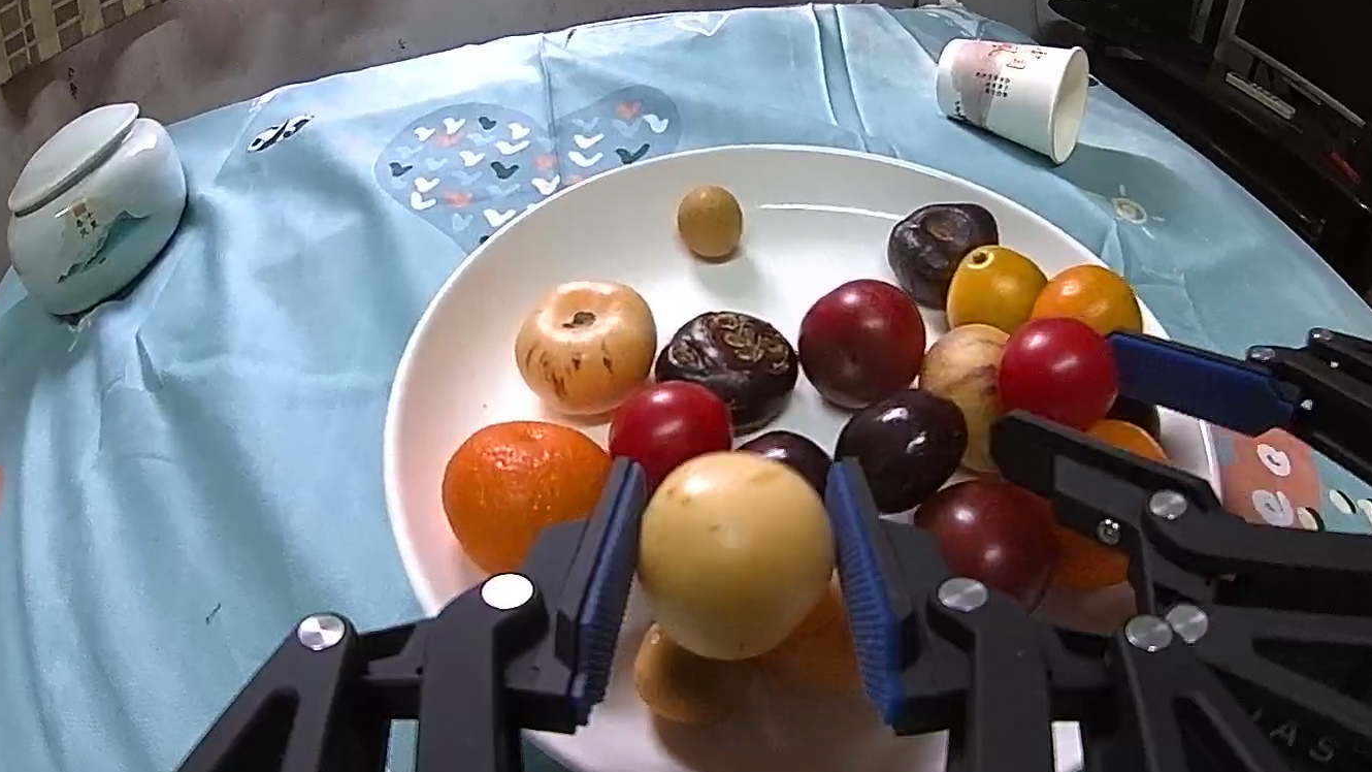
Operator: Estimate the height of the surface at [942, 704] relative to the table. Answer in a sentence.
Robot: Relative to the table, the height of the surface at [942, 704] is 83 mm.
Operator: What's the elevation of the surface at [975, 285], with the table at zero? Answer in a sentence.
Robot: The surface at [975, 285] is 30 mm above the table.
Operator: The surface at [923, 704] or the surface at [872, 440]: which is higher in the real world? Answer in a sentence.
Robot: The one that's higher is the surface at [923, 704].
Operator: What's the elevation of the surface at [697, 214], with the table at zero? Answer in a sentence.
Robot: The surface at [697, 214] is 16 mm above the table.
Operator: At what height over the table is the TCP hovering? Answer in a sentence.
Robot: The fingertips are 45 mm off the table.
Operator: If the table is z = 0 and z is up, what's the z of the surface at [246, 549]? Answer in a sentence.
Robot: Relative to the table, the height of the surface at [246, 549] is 0 mm.
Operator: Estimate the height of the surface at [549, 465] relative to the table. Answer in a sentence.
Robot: Measured up from the table, the surface at [549, 465] is at 38 mm.
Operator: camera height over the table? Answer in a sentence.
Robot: The lens's height over the table is 161 mm.
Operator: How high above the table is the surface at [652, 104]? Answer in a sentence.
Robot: Measured up from the table, the surface at [652, 104] is at 0 mm.
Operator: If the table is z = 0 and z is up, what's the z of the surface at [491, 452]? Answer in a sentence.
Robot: The surface at [491, 452] is 39 mm above the table.
